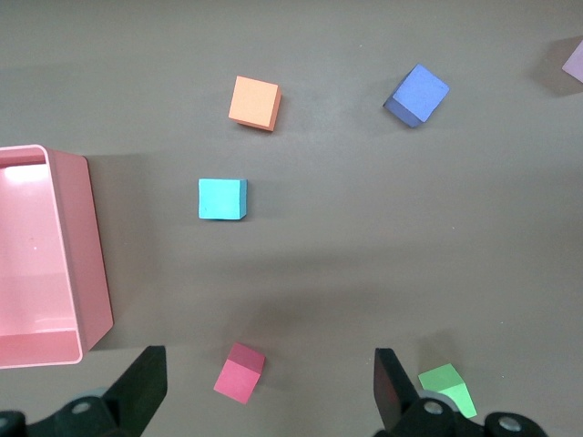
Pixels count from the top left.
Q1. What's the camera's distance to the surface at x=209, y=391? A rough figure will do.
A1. 25 in

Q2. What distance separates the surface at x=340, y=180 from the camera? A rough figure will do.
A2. 23 in

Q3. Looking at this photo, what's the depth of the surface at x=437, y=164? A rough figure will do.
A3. 22 in

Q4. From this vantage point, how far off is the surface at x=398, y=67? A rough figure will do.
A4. 21 in

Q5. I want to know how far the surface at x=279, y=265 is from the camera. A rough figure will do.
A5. 23 in

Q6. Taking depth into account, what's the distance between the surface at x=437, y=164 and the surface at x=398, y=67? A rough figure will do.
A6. 6 in

